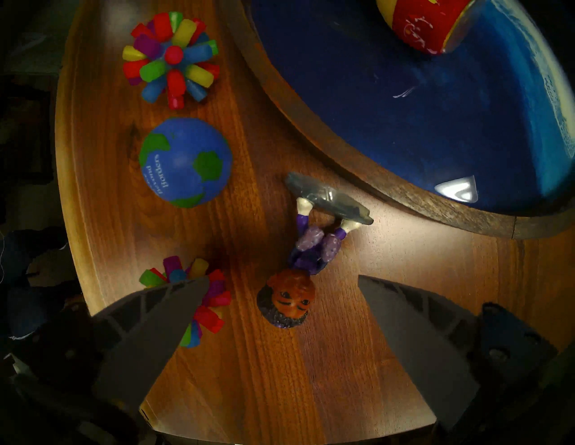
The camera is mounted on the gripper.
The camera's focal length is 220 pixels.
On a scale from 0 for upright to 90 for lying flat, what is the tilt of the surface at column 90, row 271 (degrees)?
90
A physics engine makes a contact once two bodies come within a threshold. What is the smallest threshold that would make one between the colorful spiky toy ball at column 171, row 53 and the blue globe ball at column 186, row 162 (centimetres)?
2.0
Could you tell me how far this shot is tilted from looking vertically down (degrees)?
11
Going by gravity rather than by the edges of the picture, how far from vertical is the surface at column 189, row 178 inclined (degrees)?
50
